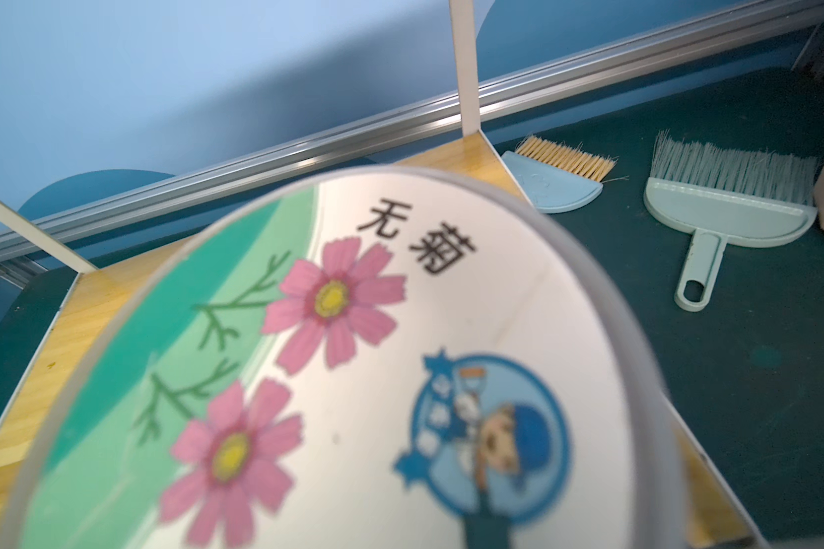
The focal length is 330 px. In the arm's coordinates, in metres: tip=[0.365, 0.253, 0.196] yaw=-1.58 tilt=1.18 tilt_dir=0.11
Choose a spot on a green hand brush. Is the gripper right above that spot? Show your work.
Green hand brush: at (727, 195)
Where the gripper would land: (459, 542)
Offset right in the picture ≈ 0.280 m
Offset up in the picture ≈ 0.235 m
Picture right, in the arm's axes = (cos(yaw), sin(yaw)) = (cos(-1.58), sin(-1.58)) = (-0.009, -1.000)
Picture up, in the arm's axes = (-sin(yaw), cos(yaw)) = (1.000, -0.009)
Move = offset right × picture right + offset up × picture up = 0.280 × (-0.009, -1.000) + 0.235 × (1.000, -0.009) = (0.232, -0.282) m
Goal = tip + move = (0.365, 0.253) + (0.232, -0.282) = (0.597, -0.029) m
Length of the move = √(0.232² + (-0.282)²) = 0.365 m
Lined up (within 0.02 m)? 0.365 ≥ 0.02, so no
